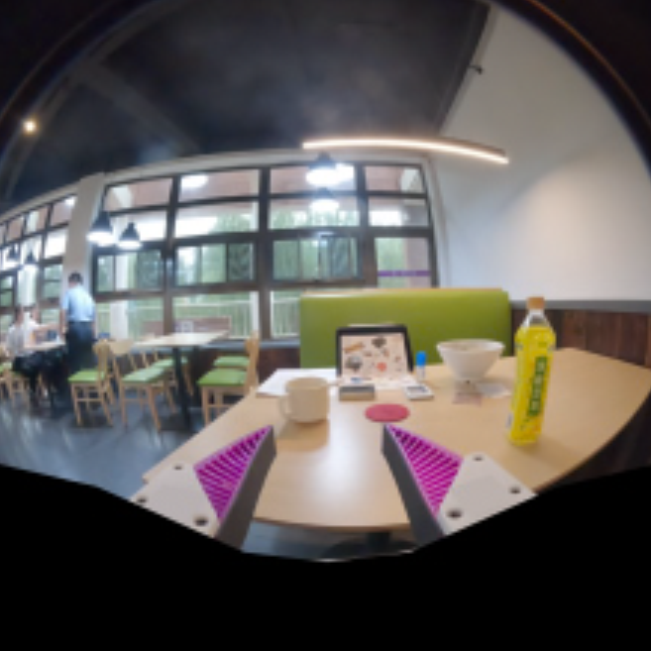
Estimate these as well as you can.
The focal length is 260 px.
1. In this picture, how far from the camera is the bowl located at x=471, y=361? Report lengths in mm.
approx. 564 mm
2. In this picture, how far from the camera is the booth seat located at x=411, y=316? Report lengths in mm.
approx. 1438 mm
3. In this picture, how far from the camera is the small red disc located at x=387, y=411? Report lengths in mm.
approx. 494 mm
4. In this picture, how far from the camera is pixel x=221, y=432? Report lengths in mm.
approx. 413 mm
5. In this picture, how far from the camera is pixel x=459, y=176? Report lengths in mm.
approx. 2181 mm
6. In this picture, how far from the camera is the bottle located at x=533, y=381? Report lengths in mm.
approx. 274 mm
